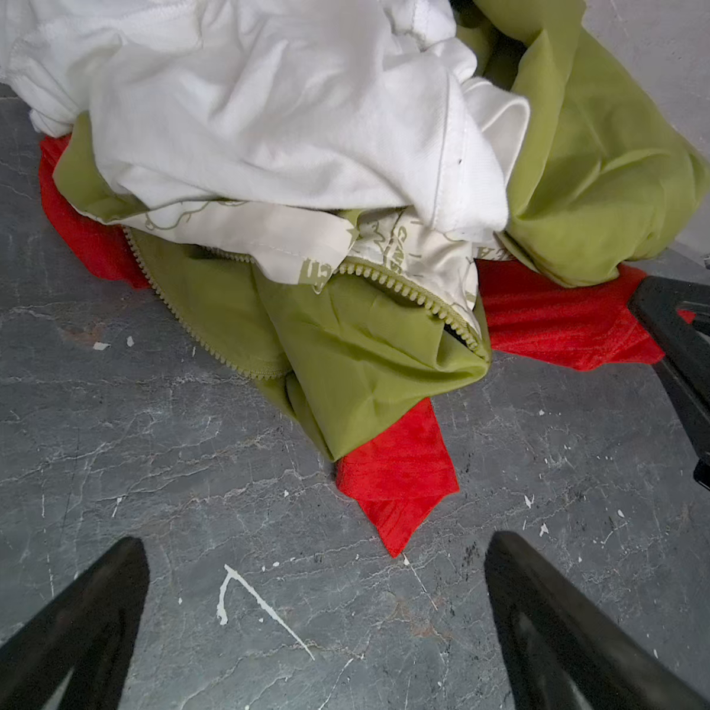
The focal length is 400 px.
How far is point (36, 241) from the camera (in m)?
0.209
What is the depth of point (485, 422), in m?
0.323
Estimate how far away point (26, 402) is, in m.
0.190
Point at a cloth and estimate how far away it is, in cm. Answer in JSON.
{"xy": [282, 102], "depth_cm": 16.1}
